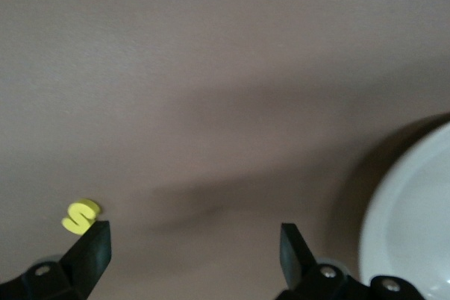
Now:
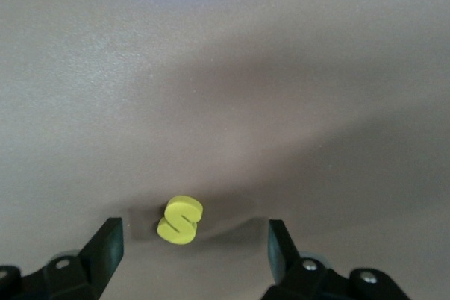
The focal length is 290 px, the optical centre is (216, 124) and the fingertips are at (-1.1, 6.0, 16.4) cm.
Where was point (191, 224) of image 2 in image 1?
[86, 219]
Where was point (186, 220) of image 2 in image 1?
[83, 216]
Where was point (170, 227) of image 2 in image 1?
[72, 221]
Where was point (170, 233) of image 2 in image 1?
[72, 225]
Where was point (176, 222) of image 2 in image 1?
[76, 217]
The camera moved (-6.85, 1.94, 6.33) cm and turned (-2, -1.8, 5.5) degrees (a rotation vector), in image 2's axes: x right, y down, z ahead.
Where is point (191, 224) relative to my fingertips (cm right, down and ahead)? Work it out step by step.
Same point in image 1: (86, 219)
Lens distortion: small
Without the rotation = (86, 219) rotated by (2, 1.8, -5.5) degrees = (107, 218)
Shift in x = 107 - 191 = -84 px
Pixels from centre = 107 - 216 = -109 px
Depth = (focal length * move right - pixels from centre * move ahead) / shift = (290 * (-6.85) - (-109) * 6.33) / (-84) = (-1986.5 - (-689.97)) / (-84) = -1296.53 / (-84) = 15.4 cm
Right of the camera = (x - centre x) * depth / focal length = (191 - 216) * 15.4 / 290 = -1.3 cm
Down from the camera = (y - centre y) * depth / focal length = (224 - 124) * 15.4 / 290 = 5.3 cm
Offset = (right, down, depth) - fingertips = (-1.3, 5.3, 15.4) - (-1.1, 6.0, 16.4) = (-0.2, -0.7, -1.0) cm
Is that point where the fingertips would close? yes
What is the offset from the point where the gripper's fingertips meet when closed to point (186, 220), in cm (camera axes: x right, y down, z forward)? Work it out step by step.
Same point in image 1: (83, 216)
Lens distortion: small
Without the rotation = (83, 216) rotated by (2, 1.8, -5.5) degrees = (104, 215)
Shift in x = 104 - 186 = -82 px
Pixels from centre = 104 - 216 = -112 px
Depth = (focal length * move right - pixels from centre * move ahead) / shift = (290 * (-6.85) - (-112) * 6.33) / (-82) = (-1986.5 - (-708.96)) / (-82) = -1277.54 / (-82) = 15.6 cm
Right of the camera = (x - centre x) * depth / focal length = (186 - 216) * 15.6 / 290 = -1.6 cm
Down from the camera = (y - centre y) * depth / focal length = (220 - 124) * 15.6 / 290 = 5.2 cm
Offset = (right, down, depth) - fingertips = (-1.6, 5.2, 15.6) - (-1.1, 6.0, 16.4) = (-0.5, -0.8, -0.8) cm
Is that point where the fingertips would close? yes
